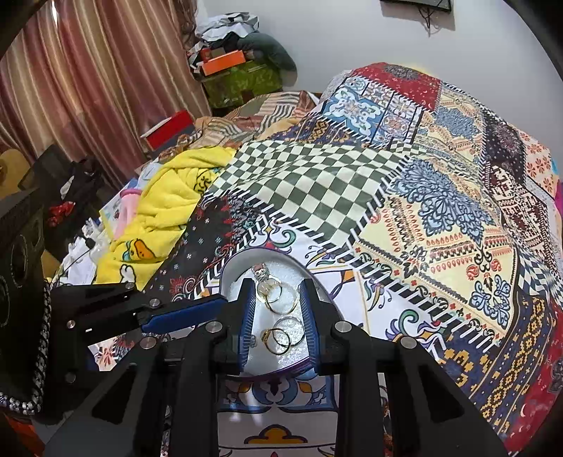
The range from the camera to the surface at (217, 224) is 23.3 cm.
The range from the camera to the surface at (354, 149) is 23.3 cm.
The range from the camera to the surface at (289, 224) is 21.0 cm.
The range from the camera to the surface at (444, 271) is 13.1 cm.
